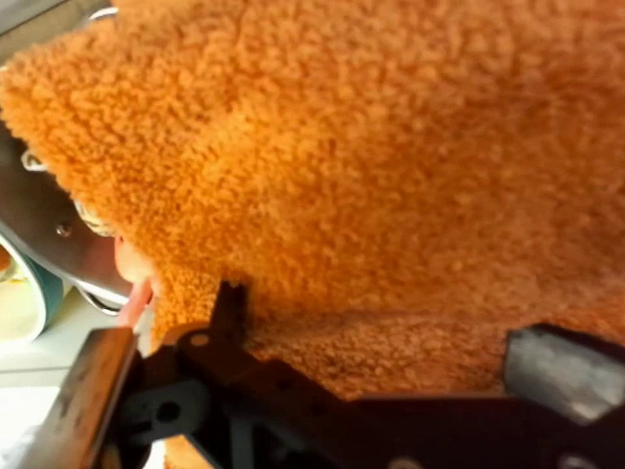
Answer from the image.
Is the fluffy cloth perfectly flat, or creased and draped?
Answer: Creased and draped
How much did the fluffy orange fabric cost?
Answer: Can't tell from the photo
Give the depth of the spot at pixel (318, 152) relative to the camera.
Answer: 12.0 cm
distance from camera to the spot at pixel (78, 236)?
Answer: 23.9 cm
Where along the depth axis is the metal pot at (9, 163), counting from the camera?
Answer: 21.7 cm
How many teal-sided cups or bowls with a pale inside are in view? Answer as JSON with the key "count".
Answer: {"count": 1}
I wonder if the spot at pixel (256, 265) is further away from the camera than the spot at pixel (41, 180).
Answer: no
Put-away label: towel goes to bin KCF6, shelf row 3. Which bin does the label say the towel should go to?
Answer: The label says the towel should go to bin KCF6.
